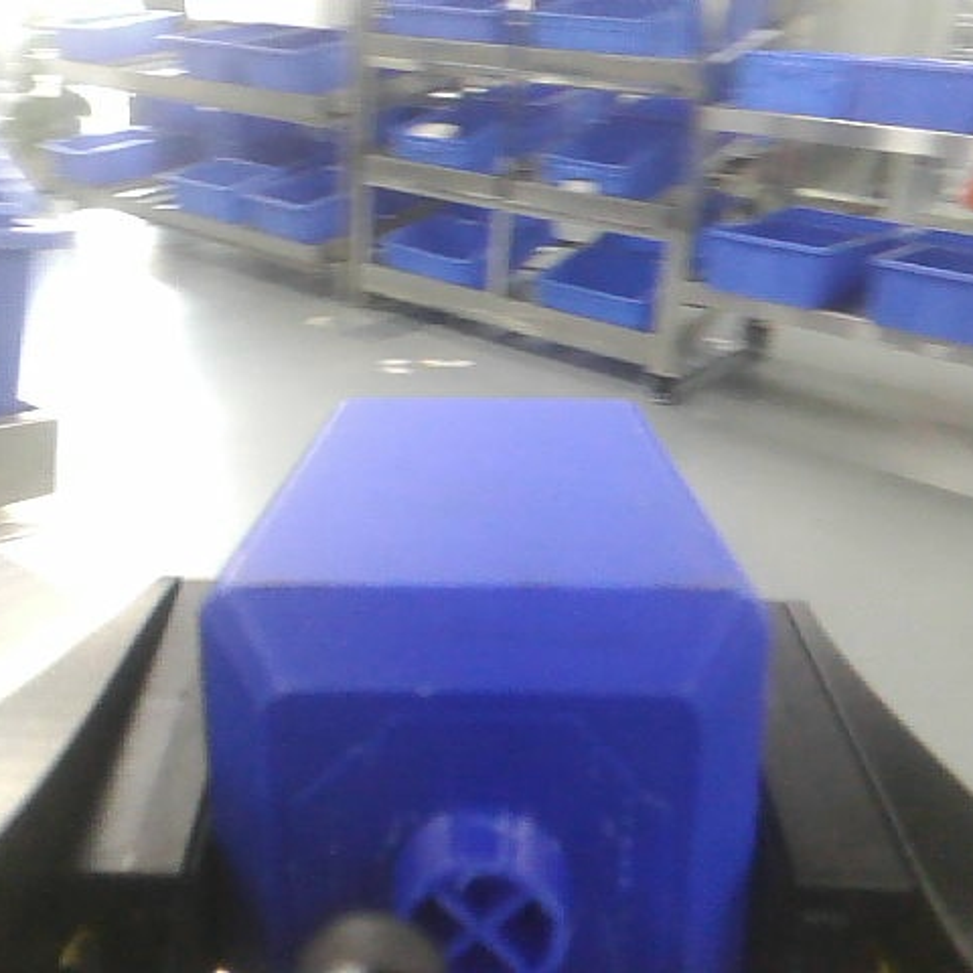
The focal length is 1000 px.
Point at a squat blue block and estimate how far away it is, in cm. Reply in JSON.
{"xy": [487, 489], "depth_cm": 10.2}
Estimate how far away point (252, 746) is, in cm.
7.7
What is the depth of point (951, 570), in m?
2.08
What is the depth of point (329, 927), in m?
0.08
